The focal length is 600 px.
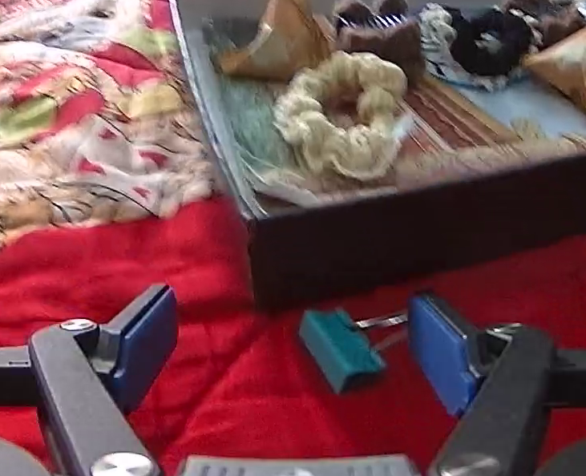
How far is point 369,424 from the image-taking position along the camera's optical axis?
0.533 feet

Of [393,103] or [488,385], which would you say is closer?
[488,385]

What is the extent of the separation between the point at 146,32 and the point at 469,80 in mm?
191

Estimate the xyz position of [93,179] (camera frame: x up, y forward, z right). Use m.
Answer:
(0.022, 0.231, -0.081)

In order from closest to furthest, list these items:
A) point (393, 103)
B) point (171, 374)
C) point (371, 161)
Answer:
point (171, 374)
point (371, 161)
point (393, 103)

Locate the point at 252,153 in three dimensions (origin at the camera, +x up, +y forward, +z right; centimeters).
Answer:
(3.4, 24.2, -1.7)

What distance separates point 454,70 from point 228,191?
16.8cm

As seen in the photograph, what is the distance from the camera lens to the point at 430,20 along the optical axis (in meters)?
0.285

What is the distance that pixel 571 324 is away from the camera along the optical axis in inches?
7.42

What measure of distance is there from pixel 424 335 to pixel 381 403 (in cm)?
5.0

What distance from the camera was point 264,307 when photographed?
190mm

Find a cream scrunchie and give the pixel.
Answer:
(342, 114)

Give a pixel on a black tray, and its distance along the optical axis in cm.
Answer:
[434, 230], 18.9 cm

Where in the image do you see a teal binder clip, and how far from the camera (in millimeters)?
(338,350), 173 millimeters

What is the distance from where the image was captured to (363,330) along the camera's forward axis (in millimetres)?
187

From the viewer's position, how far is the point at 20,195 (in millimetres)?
226

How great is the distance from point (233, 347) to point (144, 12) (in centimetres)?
26.5

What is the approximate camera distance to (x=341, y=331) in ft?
0.592

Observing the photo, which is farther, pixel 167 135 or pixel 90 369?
pixel 167 135

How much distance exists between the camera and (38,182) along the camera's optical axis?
232mm
